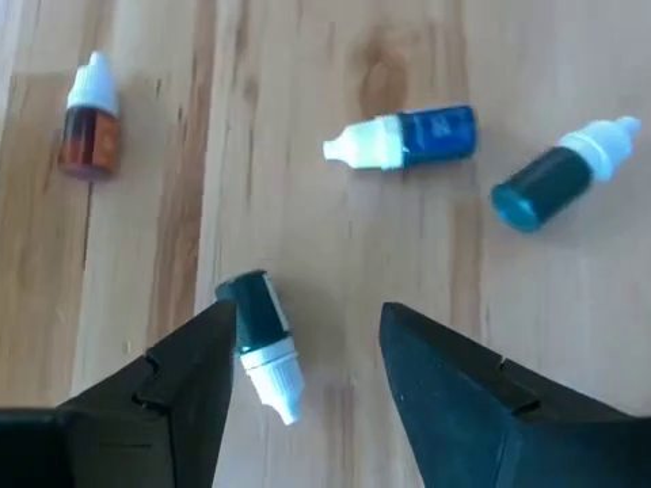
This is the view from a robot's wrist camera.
In the pointing direction, the distance still to close between the jaws and the white cap seen at column 602, row 141 is 4.0 cm.
To line up on the white cap seen at column 602, row 141, the camera view shows the gripper should go up.
The off-center distance of the white cap seen at column 602, row 141 from the gripper centerline is 9.0 cm to the right.
